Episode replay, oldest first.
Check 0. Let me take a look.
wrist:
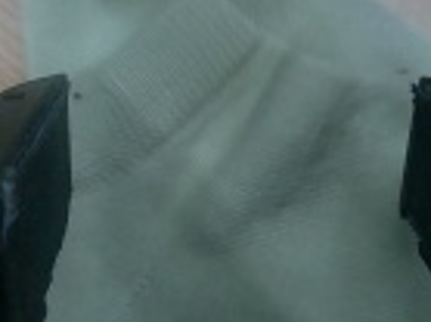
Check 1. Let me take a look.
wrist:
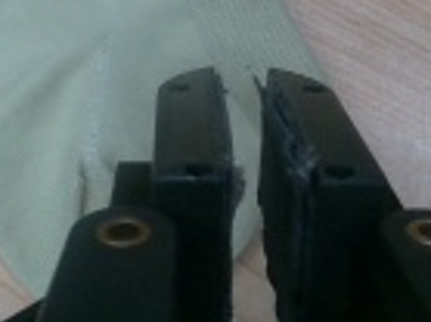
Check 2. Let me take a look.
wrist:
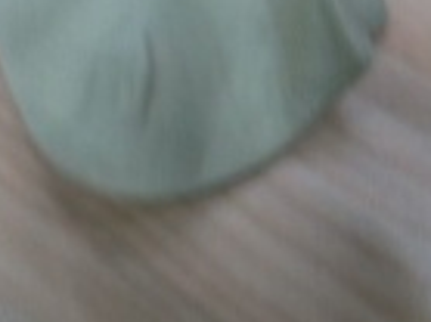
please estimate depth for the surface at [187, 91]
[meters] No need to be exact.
0.14 m
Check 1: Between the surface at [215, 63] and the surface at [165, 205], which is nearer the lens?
the surface at [165, 205]
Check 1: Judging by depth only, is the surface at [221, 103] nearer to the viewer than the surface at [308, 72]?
yep
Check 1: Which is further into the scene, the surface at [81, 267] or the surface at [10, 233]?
the surface at [10, 233]
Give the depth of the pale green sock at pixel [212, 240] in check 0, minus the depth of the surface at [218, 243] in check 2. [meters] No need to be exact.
-0.02 m
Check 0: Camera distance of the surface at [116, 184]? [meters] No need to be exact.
0.11 m
